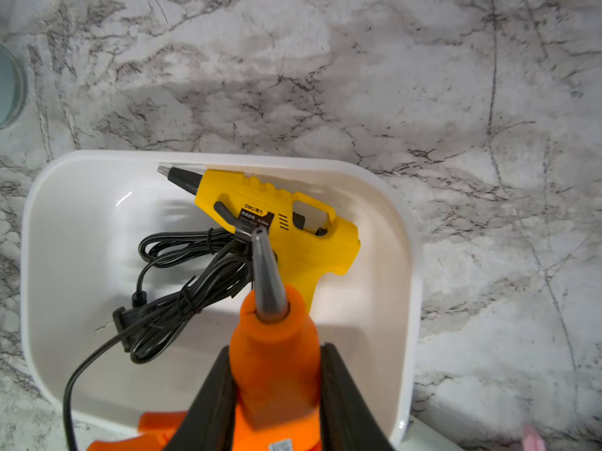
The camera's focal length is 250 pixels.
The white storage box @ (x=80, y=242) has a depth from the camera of 7 in.
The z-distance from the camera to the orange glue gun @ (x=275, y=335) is 3 in.
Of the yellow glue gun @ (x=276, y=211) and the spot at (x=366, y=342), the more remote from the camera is the spot at (x=366, y=342).
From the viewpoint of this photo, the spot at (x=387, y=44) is 7 in away.
